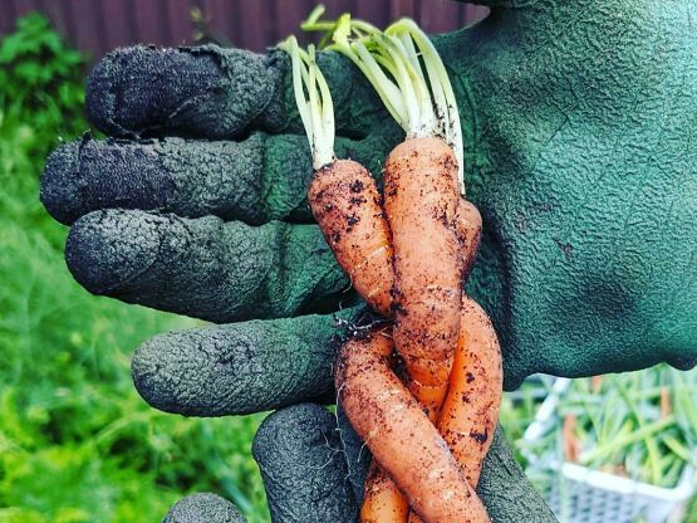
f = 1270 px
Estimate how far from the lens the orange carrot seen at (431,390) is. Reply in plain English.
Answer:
The orange carrot seen at (431,390) is at a depth of 29.0 centimetres.
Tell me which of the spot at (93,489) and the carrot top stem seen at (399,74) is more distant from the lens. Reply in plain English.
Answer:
Out of the spot at (93,489) and the carrot top stem seen at (399,74), the one further from the camera is the spot at (93,489).
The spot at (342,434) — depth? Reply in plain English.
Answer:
In this image, the depth of the spot at (342,434) is roughly 28.6 centimetres.
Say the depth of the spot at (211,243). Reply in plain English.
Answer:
The spot at (211,243) lies at roughly 28.3 centimetres from the camera.
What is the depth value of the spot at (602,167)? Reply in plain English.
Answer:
The z-distance from the camera to the spot at (602,167) is 29.1 centimetres.
